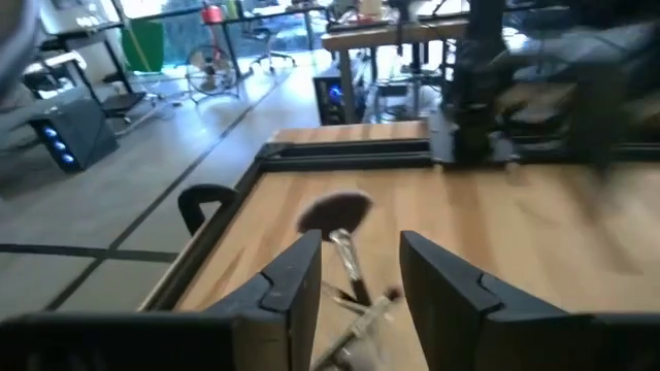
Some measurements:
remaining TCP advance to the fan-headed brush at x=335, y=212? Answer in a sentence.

The fan-headed brush at x=335, y=212 is 177 mm ahead.

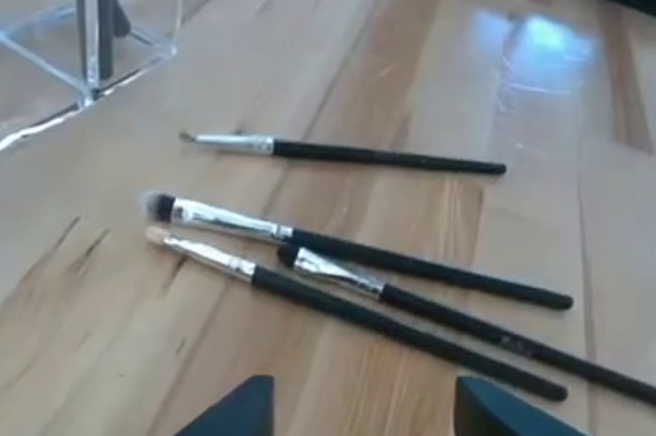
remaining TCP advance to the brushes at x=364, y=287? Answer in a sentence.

The brushes at x=364, y=287 are 91 mm ahead.

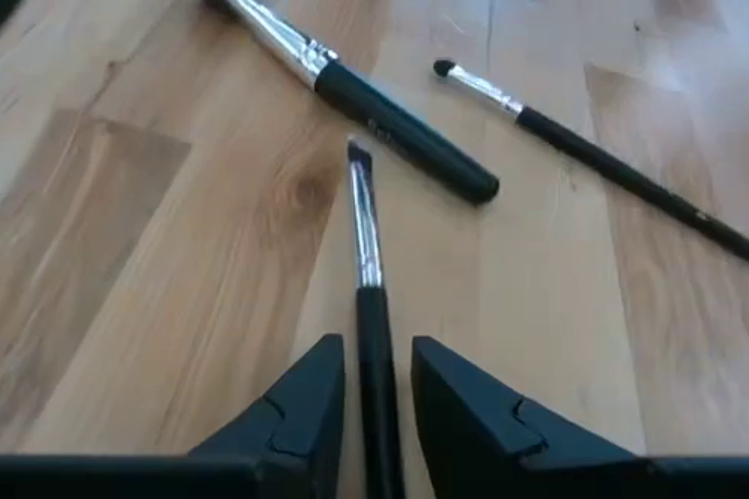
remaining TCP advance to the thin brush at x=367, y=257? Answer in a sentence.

The thin brush at x=367, y=257 is 25 mm ahead.

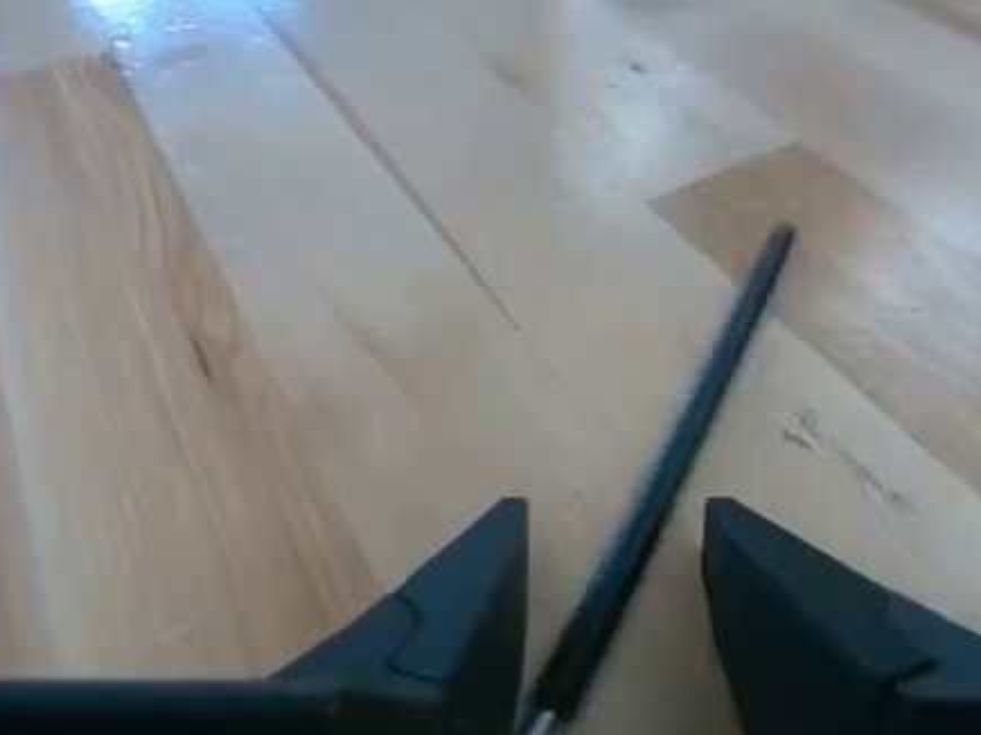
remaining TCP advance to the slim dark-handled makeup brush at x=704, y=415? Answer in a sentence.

The slim dark-handled makeup brush at x=704, y=415 is 23 mm ahead.

